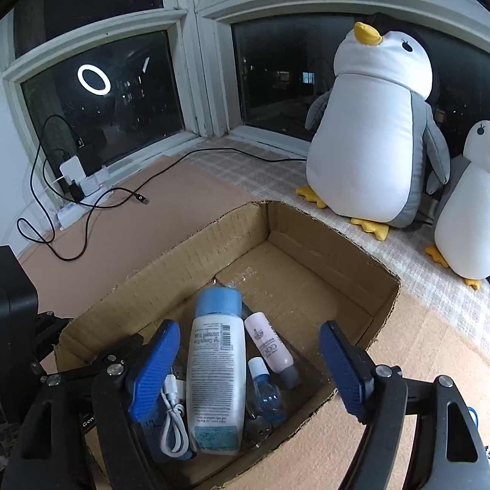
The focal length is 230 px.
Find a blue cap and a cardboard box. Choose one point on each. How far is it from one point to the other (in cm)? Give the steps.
Blue cap: at (213, 300), depth ~ 20.1 cm
Cardboard box: at (294, 269), depth ~ 24.7 cm
Gap in the image plane ~ 8.4 cm
Depth gap = 24.7 - 20.1 = 4.6 cm
Straight-line distance = sqrt(gap in the image plane**2 + depth gap**2) = sqrt(8.4**2 + 4.6**2) = 9.6 cm
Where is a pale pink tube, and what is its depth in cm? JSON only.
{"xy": [265, 337], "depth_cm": 18.2}
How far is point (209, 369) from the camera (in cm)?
16.0
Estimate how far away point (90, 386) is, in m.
0.064
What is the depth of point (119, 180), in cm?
44.5
